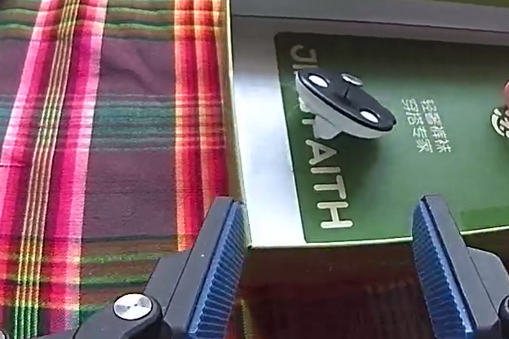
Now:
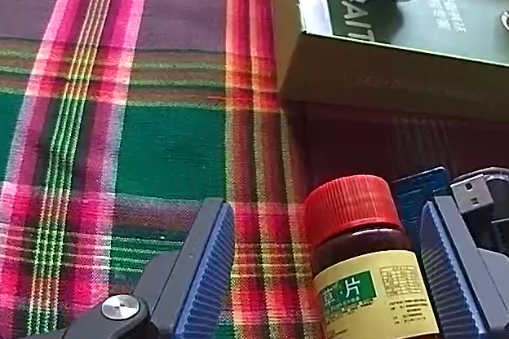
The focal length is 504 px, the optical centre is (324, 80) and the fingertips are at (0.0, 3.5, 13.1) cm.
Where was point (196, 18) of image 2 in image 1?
[143, 190]
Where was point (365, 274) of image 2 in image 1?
out of view
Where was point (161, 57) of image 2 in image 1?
[110, 247]
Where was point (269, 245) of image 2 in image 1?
out of view
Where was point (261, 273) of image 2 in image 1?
out of view
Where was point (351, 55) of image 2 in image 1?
[312, 254]
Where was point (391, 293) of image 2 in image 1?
out of view
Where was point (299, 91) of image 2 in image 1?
[260, 280]
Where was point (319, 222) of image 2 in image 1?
out of view
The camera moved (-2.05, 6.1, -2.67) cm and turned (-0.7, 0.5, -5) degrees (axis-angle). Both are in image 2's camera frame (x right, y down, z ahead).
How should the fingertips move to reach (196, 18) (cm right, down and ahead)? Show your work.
In image 1: (143, 190)
Lens distortion: significant, but it mostly cancels in the depth
With the camera's turn undone = (143, 190) rotated by (0.7, -0.5, 5) degrees = (130, 168)
Disparity in y = 168 - 18 = 150 px
Pixels from centre = 168 - 80 = 88 px
Depth = (focal length × move down - pixels from centre × move ahead) / disparity = (504 × 6.1 - 88 × (-2.67)) / 150 = (3074.4 - (-234.96)) / 150 = 3309.36 / 150 = 22.1 cm
Right of the camera ≈ -5.8 cm
Down from the camera ≈ -2.8 cm
From the fingertips = (right, down, depth) - fingertips = (-5.8, -2.8, 22.1) - (0.0, 3.5, 13.1) = (-5.8, -6.3, 9.0) cm
Is that point where the fingertips would close? no
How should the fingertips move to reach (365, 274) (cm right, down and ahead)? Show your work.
In image 1: out of view, so can't triangulate
Depth by eye ≈ 12.5 cm
Right of the camera ≈ 1.1 cm
Down from the camera ≈ 5.1 cm
From the fingertips = (right, down, depth) - fingertips = (1.1, 5.1, 12.5) - (0.0, 3.5, 13.1) = (1.1, 1.6, -0.6) cm
Is that point where the fingertips would close? maybe
